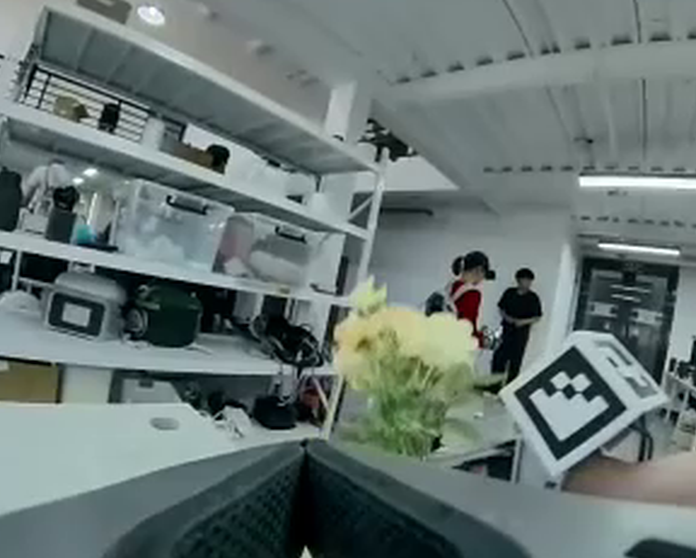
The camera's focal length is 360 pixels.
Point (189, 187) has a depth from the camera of 62.7 in.
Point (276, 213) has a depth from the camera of 72.2 in.
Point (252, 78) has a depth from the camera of 251.3 in.
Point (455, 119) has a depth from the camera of 131.2 in.
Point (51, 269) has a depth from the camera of 70.7 in.
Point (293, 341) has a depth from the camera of 77.3 in.
